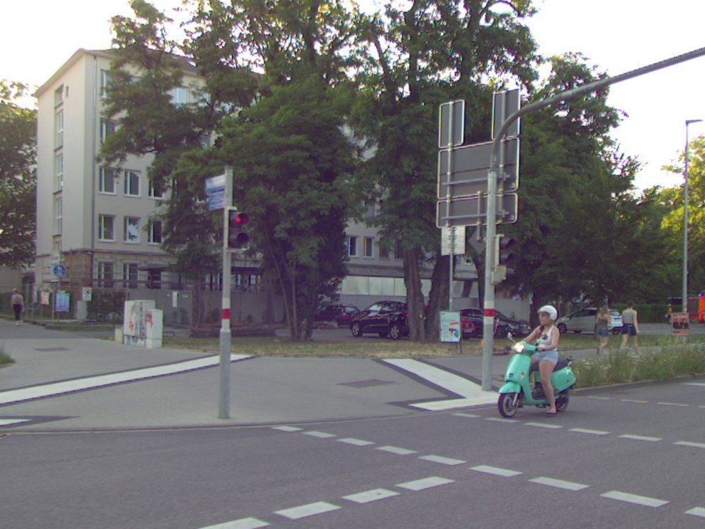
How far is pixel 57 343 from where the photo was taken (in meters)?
21.8

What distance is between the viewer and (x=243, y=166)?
23692 millimetres

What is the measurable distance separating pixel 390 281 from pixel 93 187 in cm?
2181

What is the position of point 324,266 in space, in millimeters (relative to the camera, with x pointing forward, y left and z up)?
(27427, 1125, -92)

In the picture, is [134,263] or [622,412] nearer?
[622,412]

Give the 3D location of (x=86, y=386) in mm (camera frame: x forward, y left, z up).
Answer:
(12785, 4972, -2175)

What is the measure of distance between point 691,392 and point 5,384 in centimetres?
1311

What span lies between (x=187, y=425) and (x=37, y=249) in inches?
2113

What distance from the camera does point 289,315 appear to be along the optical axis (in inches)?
1077

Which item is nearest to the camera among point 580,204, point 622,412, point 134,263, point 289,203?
point 622,412

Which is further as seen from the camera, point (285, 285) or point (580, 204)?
point (580, 204)

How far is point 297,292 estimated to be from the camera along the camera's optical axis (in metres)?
28.2

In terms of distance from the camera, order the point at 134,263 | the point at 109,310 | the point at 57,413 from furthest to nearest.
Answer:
1. the point at 134,263
2. the point at 109,310
3. the point at 57,413

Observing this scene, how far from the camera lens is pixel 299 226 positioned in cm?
2745

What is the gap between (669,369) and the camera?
16837mm

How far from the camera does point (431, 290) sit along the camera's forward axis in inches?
1067

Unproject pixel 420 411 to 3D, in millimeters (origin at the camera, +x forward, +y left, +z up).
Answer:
(11117, -1064, -2226)

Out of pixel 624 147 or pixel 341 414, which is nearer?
pixel 341 414

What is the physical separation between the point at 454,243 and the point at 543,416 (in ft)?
36.0

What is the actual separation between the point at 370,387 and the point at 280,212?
11967 mm

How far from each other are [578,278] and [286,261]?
500 inches

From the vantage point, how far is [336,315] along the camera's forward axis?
4293cm

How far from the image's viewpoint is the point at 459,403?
11989 mm
